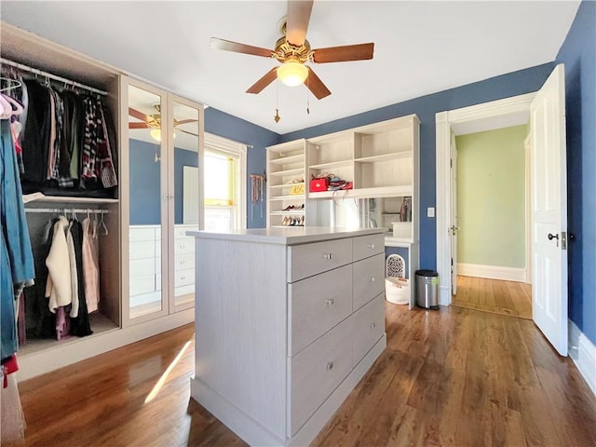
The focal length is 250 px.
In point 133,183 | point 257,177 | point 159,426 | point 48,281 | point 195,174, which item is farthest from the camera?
point 257,177

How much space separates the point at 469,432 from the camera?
1.17 meters

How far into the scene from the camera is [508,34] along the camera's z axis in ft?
6.72

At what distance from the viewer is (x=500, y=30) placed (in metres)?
2.00

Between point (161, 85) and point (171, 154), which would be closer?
point (171, 154)

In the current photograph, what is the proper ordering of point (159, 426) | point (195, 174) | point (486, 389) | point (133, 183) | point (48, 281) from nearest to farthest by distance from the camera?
1. point (159, 426)
2. point (486, 389)
3. point (48, 281)
4. point (133, 183)
5. point (195, 174)

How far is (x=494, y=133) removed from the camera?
4102mm

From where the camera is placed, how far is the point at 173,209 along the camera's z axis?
2.39 m

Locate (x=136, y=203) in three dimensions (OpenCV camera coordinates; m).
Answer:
(-1.38, -0.17, 2.16)

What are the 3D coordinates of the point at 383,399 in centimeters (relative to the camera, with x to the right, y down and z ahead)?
(46, 96, 138)

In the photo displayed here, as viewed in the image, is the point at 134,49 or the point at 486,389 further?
the point at 134,49

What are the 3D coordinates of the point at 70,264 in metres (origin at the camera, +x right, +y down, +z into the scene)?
(-1.63, 0.29, 1.82)

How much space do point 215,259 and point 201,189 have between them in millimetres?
1568

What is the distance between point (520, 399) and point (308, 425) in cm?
120

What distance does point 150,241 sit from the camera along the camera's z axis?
88.3 inches

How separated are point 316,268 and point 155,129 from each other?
6.75 ft

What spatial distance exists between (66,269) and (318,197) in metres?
2.92

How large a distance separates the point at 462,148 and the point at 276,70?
3.86 metres

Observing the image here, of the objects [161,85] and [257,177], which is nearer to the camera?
[161,85]

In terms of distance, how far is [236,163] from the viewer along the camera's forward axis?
3.98 meters

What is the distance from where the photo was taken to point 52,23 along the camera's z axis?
74.4 inches

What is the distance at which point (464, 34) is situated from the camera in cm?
204

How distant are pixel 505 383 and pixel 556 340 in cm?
76
